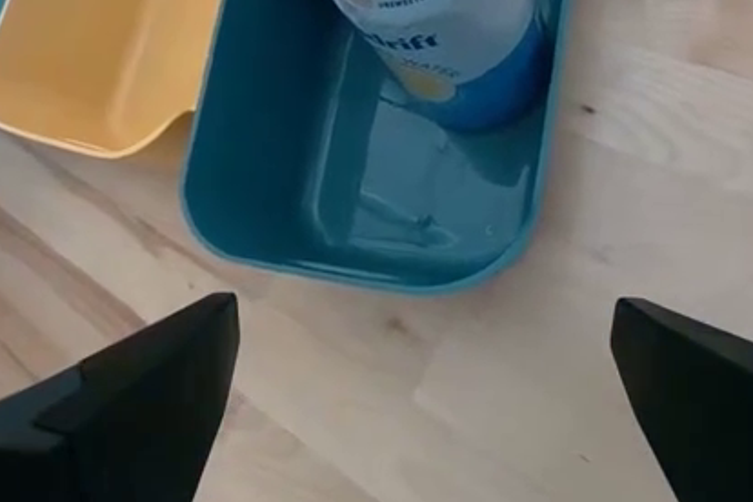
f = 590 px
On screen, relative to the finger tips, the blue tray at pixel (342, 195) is higher.
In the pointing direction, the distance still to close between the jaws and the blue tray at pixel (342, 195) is 18.6 centimetres.
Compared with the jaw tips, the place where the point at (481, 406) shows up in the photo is lower.
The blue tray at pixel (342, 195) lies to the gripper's left.
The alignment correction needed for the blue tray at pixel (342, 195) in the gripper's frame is 2.5 centimetres to the left and 4.1 centimetres down.
